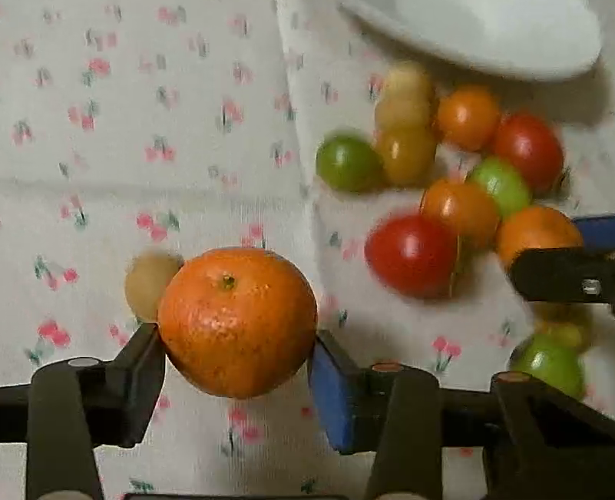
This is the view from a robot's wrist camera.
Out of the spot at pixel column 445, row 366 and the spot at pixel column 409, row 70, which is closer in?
The spot at pixel column 445, row 366.
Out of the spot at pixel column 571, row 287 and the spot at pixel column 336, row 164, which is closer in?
The spot at pixel column 571, row 287.
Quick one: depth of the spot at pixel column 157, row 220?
0.229 m.
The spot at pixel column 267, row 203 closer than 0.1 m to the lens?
No.
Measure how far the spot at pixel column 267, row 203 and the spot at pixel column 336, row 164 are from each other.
0.034 m.
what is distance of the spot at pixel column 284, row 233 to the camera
0.237 m.
